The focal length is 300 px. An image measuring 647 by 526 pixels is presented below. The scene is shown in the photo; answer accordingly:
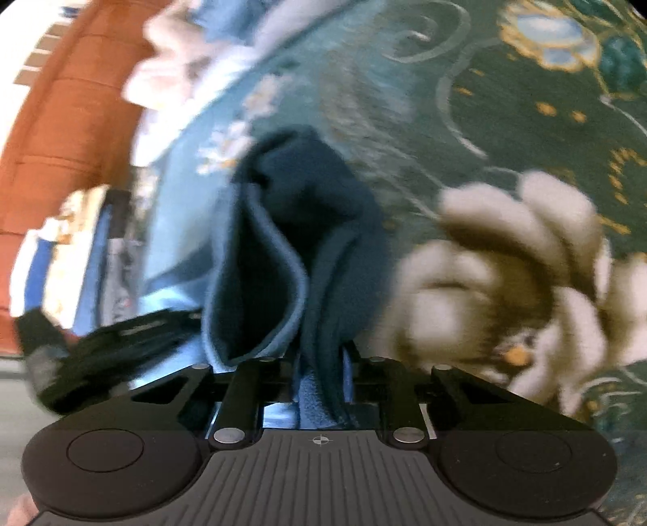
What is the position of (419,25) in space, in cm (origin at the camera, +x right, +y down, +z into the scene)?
(8.1, -20.6, 17.5)

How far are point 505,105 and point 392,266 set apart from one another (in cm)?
12.2

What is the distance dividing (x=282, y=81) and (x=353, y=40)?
0.348 ft

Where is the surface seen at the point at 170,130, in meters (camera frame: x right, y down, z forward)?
(-0.315, -0.307, 0.525)

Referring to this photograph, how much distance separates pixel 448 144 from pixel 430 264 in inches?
2.91

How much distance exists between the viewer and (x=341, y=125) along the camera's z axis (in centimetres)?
22.2

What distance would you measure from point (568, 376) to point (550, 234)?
6.8 centimetres

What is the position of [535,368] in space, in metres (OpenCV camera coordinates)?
(0.100, 0.043, 0.111)

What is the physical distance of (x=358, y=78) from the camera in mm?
215

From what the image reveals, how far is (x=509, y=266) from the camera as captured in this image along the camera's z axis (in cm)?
12.7

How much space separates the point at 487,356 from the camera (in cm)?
12.9

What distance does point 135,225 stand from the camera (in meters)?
0.72

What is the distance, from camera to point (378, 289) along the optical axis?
0.564 feet

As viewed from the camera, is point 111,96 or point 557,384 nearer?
point 557,384

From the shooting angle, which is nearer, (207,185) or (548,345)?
(548,345)

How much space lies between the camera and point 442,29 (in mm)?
160

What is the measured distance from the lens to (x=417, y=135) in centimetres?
17.3

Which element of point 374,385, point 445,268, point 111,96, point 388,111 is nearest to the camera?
point 374,385

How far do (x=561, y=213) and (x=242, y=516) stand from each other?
16.3 centimetres

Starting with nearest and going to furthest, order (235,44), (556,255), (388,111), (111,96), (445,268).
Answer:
(556,255)
(445,268)
(388,111)
(235,44)
(111,96)

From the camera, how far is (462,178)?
150 millimetres

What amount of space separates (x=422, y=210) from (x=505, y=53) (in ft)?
0.42
